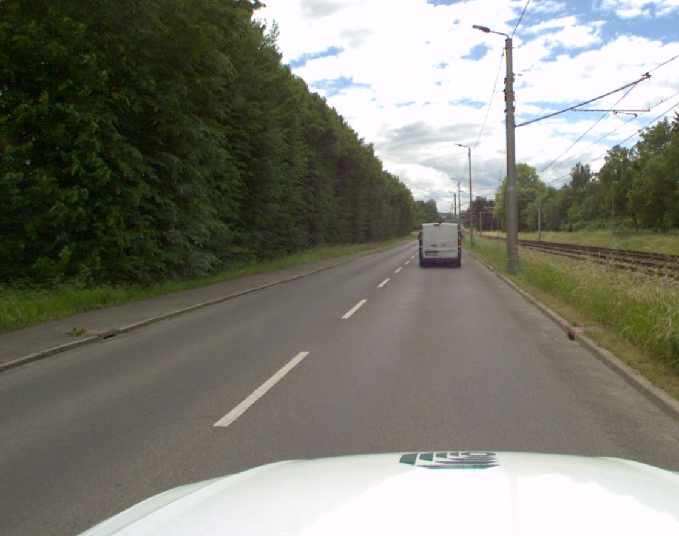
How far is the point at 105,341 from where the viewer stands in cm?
1036

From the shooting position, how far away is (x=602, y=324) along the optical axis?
860cm

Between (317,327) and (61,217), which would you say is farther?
(61,217)

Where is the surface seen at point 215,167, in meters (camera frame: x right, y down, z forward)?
(-4.33, -3.66, 22.42)

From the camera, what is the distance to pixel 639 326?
6822 millimetres

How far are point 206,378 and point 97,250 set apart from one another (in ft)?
34.3

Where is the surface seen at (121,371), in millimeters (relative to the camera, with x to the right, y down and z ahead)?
(-2499, 1193, 7623)

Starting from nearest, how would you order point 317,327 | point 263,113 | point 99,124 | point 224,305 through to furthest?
point 317,327
point 224,305
point 99,124
point 263,113

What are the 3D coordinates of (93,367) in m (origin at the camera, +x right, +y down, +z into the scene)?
(-2.94, 1.18, 7.99)

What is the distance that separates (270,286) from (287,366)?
1228cm

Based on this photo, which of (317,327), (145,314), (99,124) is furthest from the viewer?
(99,124)

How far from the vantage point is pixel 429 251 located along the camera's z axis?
966 inches

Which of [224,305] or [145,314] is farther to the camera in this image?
[224,305]

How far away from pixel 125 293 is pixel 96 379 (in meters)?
8.34

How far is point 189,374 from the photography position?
7.15 meters

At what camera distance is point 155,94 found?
1746cm

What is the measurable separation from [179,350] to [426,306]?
526 cm

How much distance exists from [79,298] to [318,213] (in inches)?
1138

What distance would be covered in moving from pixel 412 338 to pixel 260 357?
7.42ft

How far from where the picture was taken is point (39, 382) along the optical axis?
743 centimetres

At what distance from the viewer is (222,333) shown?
9992 mm

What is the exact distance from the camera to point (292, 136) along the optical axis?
3311cm

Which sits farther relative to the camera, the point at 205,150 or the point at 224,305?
the point at 205,150
